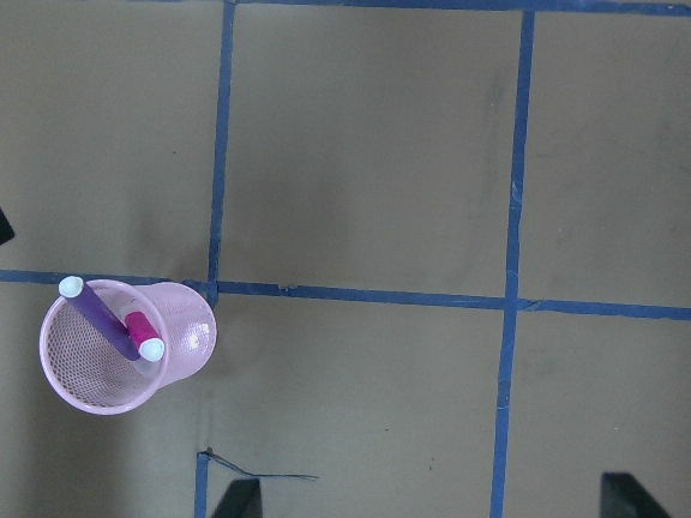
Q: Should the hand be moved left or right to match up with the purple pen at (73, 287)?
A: Left, judging by the image.
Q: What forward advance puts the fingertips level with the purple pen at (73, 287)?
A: The purple pen at (73, 287): 14.1 cm.
